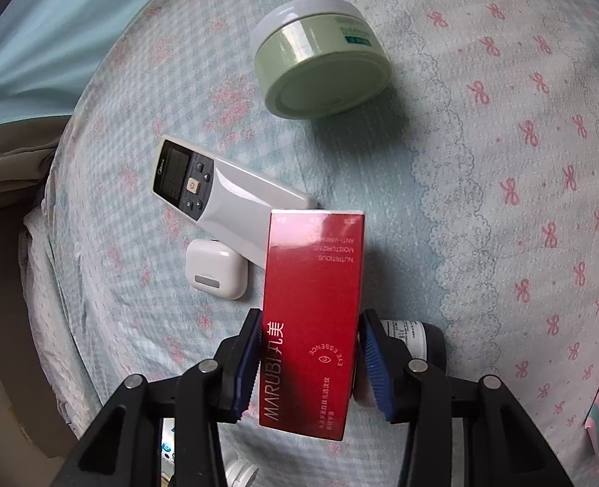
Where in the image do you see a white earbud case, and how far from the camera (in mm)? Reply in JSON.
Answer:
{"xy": [215, 275], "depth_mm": 188}

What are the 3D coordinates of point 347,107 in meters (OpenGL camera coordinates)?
(0.028, 0.082, -0.138)

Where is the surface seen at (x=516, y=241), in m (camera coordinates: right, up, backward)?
(0.125, 0.002, -0.111)

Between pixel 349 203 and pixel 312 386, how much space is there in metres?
0.105

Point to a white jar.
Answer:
(407,337)

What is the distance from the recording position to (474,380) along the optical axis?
0.429ft

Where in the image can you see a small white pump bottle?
[238, 472]

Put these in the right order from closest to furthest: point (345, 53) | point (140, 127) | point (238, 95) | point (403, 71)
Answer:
1. point (345, 53)
2. point (403, 71)
3. point (238, 95)
4. point (140, 127)

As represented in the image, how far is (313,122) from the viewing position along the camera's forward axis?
15.3 centimetres

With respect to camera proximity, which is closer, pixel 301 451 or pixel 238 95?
pixel 238 95

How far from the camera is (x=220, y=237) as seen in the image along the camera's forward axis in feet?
0.595

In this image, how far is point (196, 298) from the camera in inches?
8.80

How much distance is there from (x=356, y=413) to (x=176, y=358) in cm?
21.4

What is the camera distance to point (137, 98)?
0.754ft

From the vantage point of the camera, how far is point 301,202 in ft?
0.492

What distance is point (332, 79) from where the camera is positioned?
0.105 metres

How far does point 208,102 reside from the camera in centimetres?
18.5

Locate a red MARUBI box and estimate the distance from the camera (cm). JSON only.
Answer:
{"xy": [314, 317], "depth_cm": 10.1}

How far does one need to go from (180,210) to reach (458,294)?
0.211 meters

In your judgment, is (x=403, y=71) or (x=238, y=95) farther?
(x=238, y=95)

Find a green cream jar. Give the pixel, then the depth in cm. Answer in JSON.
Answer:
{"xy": [322, 60], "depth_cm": 8.8}

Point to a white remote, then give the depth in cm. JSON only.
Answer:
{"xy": [222, 198], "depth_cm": 17.3}

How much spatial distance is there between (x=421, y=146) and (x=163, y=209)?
22.5cm
